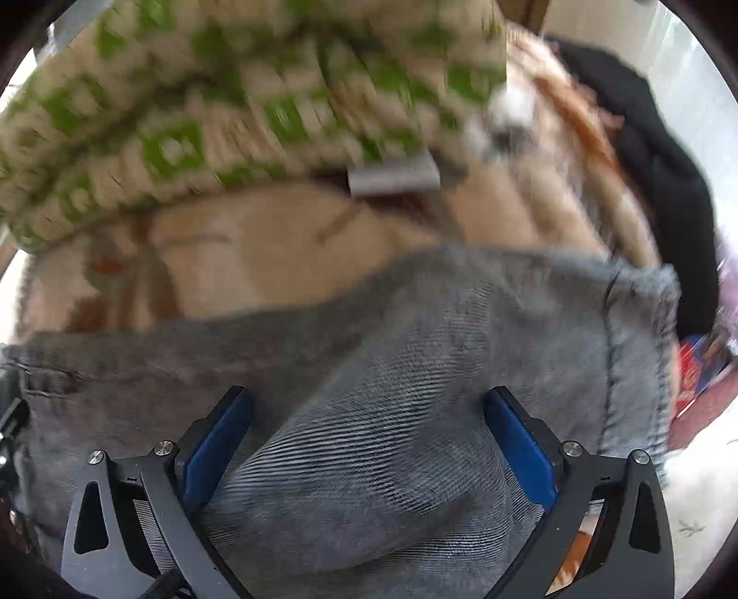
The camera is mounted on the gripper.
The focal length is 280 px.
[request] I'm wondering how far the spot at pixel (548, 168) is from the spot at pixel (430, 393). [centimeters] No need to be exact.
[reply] It's about 19 centimeters.
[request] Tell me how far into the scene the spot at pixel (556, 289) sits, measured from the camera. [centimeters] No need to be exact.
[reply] It's about 14 centimeters away.
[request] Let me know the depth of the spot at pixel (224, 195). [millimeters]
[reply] I'd say 149 millimeters.
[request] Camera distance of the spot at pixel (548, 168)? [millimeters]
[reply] 161 millimeters from the camera.
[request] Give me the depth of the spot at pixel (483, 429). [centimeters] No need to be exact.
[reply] The depth is 10 centimeters.
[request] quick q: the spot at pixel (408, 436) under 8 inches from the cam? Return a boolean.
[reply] True
